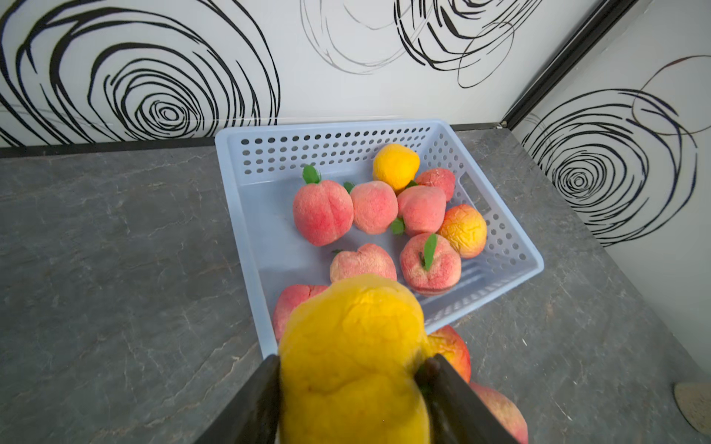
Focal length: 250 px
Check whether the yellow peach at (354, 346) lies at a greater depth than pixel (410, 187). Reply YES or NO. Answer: NO.
